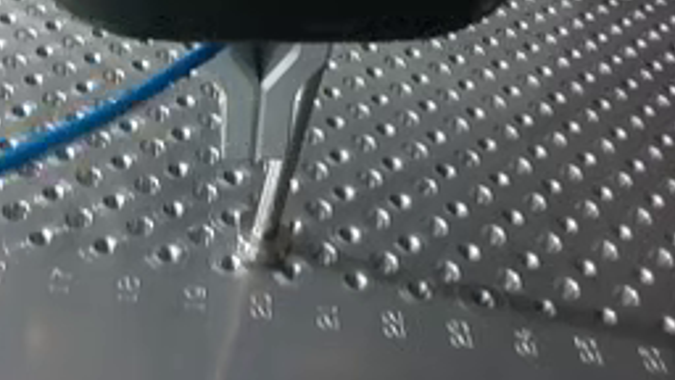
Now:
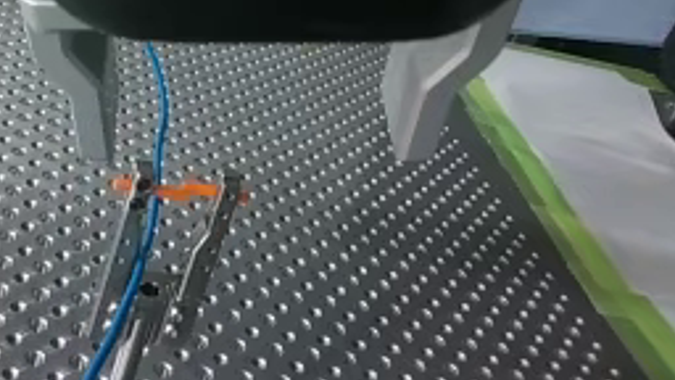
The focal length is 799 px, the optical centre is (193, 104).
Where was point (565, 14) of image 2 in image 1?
out of view
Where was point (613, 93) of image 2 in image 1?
out of view
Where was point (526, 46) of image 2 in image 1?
out of view
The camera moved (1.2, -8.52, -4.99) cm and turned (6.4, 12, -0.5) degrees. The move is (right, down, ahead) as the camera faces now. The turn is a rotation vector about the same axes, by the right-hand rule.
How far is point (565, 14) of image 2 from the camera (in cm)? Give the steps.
Same point in image 1: out of view, so can't triangulate
Depth ≈ 100.0 cm
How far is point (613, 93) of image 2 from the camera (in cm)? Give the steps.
Same point in image 1: out of view, so can't triangulate
Depth ≈ 88.2 cm
